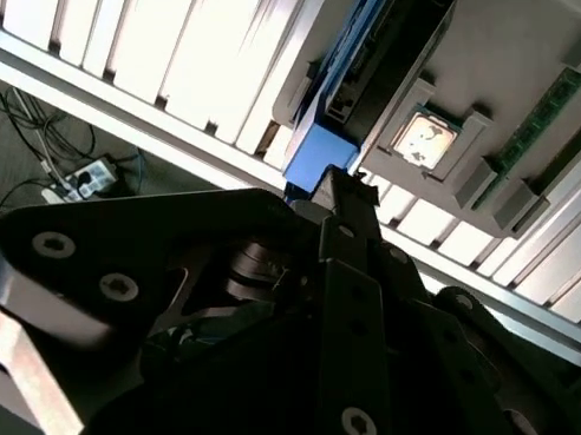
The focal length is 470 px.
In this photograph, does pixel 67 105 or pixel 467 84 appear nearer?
pixel 467 84

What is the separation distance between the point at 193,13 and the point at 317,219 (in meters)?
0.229

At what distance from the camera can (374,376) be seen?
74 mm

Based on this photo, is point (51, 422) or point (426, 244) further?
point (426, 244)

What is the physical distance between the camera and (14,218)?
7.8 cm

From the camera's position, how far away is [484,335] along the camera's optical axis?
0.109 metres

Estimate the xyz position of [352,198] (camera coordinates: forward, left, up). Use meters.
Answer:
(0.147, -0.020, 0.006)

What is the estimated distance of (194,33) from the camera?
1.035ft

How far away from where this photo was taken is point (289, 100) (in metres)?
0.325

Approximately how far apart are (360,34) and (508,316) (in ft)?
1.056

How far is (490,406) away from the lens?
77 mm

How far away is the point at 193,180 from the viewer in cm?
129.3

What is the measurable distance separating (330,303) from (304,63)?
25.4cm

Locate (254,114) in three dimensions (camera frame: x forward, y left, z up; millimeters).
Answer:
(339, 26, 73)

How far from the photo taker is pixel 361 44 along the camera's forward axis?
16.6 cm

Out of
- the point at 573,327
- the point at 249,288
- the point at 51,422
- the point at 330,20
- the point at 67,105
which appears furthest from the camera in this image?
the point at 573,327

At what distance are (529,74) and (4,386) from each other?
323mm

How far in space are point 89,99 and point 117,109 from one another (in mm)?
20

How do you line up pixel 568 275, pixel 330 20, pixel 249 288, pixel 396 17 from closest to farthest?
pixel 249 288, pixel 396 17, pixel 330 20, pixel 568 275

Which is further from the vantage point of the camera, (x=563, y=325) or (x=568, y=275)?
(x=563, y=325)

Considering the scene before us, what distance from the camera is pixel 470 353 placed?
0.090 meters

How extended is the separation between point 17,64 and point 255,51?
171 mm

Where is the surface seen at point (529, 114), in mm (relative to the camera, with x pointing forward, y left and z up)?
(311, -161, 69)
